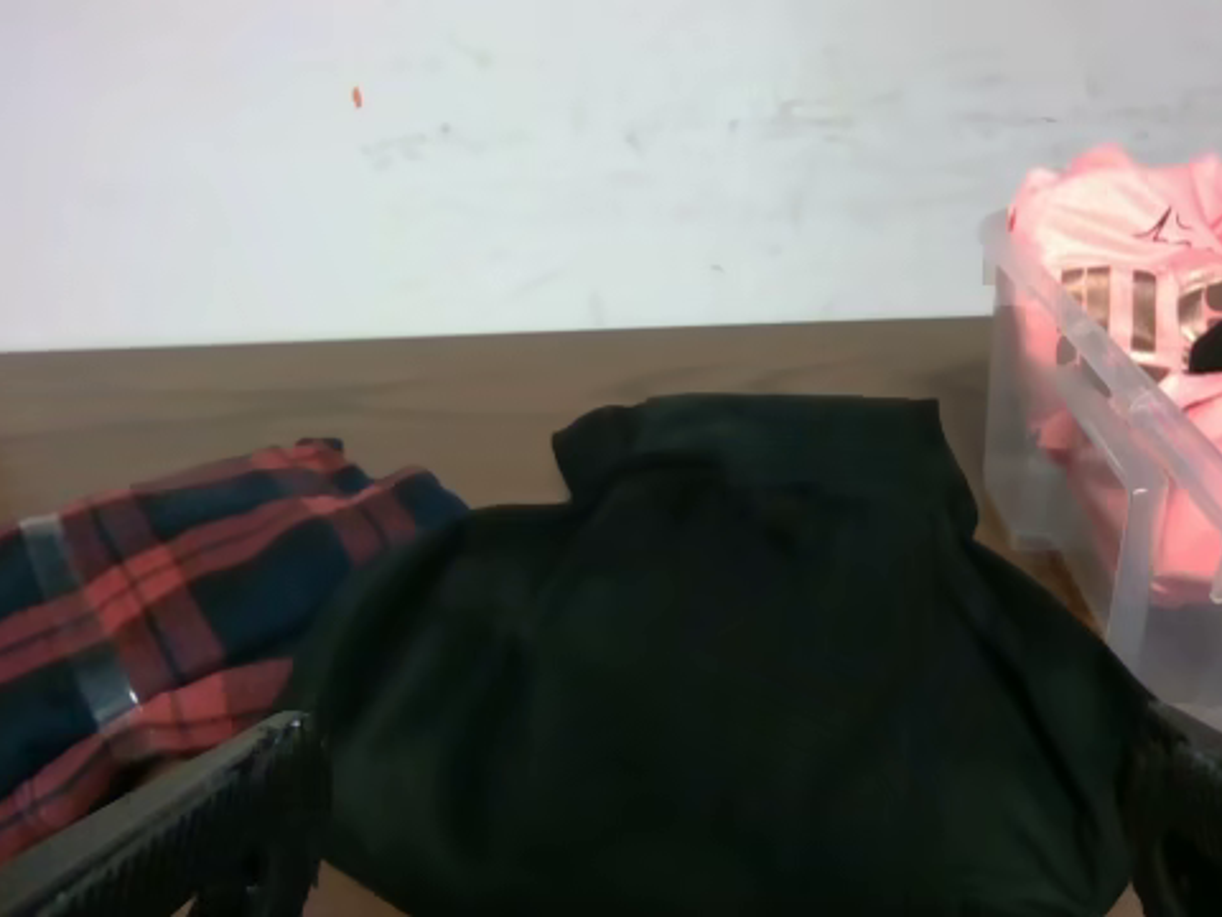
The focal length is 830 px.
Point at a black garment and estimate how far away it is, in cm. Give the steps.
Location: (696, 691)
Edge pixels: (301, 655), (1108, 655)
Span in the image = 1108 - 301 = 807 px
Real span: about 26.5 cm
Depth = focal length * real span / span in the image = 830 * 26.5 / 807 = 27.3 cm
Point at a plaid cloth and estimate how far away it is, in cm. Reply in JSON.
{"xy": [98, 622], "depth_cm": 27.6}
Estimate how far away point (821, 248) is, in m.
0.589
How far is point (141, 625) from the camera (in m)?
0.275
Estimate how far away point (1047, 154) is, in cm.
56.1
